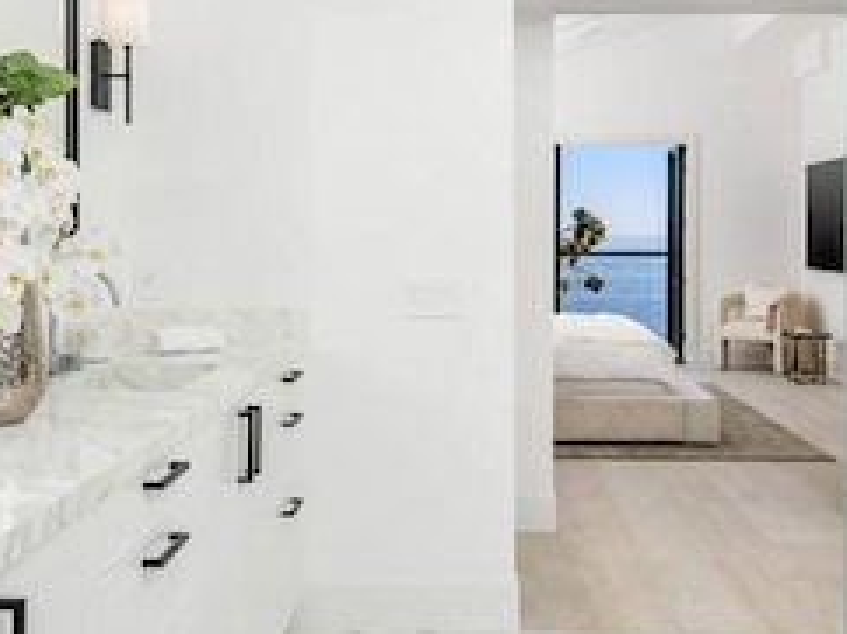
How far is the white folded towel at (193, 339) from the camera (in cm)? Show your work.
Endpoints: (153, 339), (227, 339)
True size ≈ 20.4 cm
Size in the image = 227 − 153 = 74 px
Focal length ≈ 1100 px
Distance from the camera = focal length × true size ÷ size in the image = 1100 × 20.4 ÷ 74 = 303.2 cm
